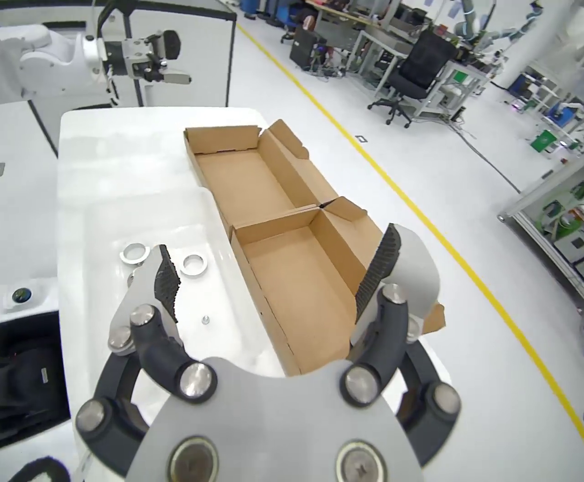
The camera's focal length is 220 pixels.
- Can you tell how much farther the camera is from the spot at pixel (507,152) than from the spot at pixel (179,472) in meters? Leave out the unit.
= 3.39
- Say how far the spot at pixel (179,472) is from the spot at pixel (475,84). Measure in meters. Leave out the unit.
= 5.25
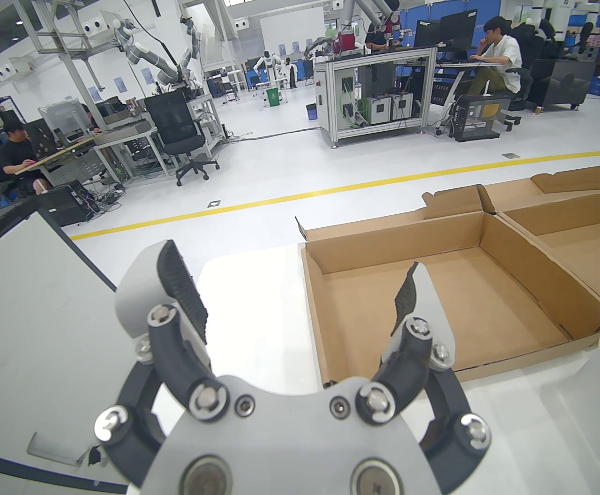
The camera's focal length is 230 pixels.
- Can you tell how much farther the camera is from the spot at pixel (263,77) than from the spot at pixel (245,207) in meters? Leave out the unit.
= 3.65
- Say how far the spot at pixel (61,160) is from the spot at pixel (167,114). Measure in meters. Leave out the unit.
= 1.68
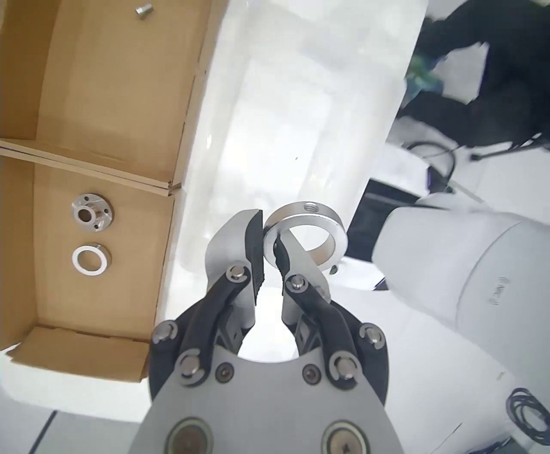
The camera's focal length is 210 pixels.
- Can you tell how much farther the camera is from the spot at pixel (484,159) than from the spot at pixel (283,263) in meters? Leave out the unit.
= 1.09
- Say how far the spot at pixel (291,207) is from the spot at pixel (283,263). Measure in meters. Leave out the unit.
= 0.03
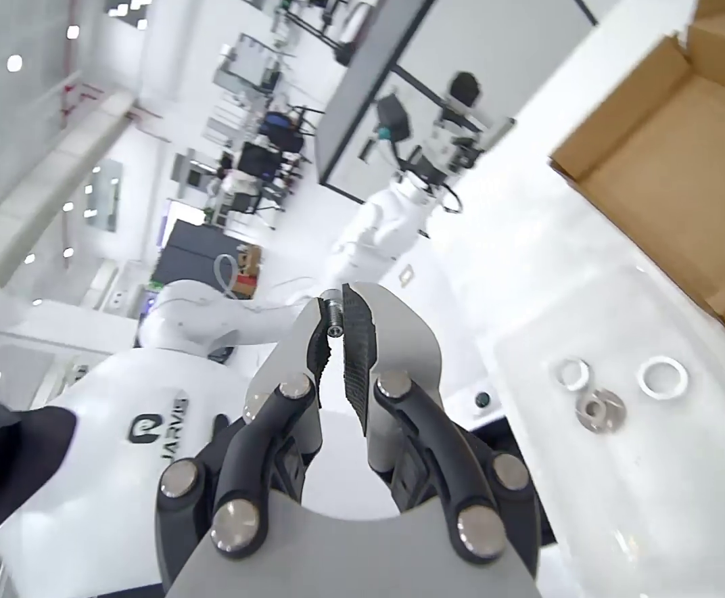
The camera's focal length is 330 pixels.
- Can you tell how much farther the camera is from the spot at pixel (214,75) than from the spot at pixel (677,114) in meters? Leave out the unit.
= 4.13
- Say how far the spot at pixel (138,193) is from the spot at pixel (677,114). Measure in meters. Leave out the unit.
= 6.66
